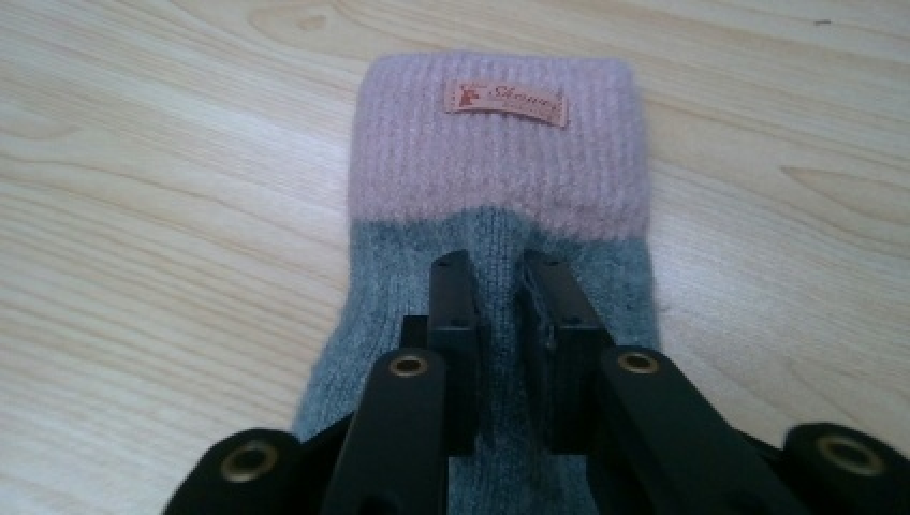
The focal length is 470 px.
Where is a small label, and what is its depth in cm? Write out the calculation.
Position in the image: (473, 95)
Edge pixels: (445, 93), (564, 108)
Apparent size = sqrt((564 - 445)^2 + (108 - 93)^2) = 120 px
Real size ≈ 3.2 cm
Depth = focal length * real size / apparent size = 470 * 3.2 / 120 = 12.5 cm
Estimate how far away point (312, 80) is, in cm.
15.4
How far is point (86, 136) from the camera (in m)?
0.151
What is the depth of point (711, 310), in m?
0.124
